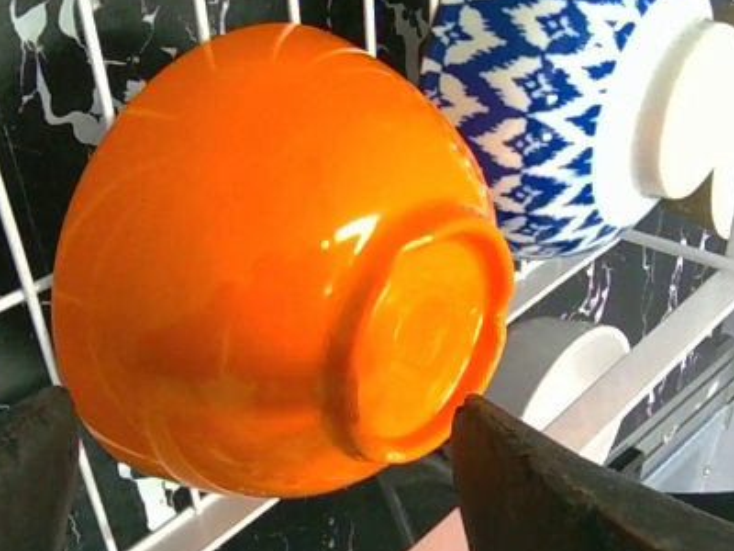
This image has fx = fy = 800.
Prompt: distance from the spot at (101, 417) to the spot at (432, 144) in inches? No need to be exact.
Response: 4

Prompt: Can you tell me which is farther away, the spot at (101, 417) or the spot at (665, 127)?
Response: spot at (665, 127)

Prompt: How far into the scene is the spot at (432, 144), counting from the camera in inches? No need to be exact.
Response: 7

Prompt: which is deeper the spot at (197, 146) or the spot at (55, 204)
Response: spot at (55, 204)

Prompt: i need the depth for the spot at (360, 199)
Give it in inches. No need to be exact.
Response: 6

